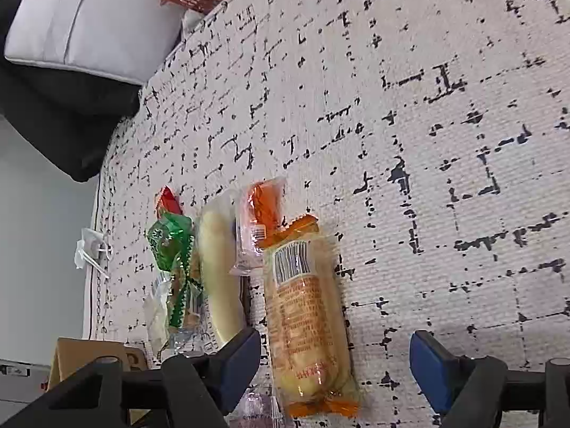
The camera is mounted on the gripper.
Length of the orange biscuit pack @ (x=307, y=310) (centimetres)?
approx. 9.5 cm

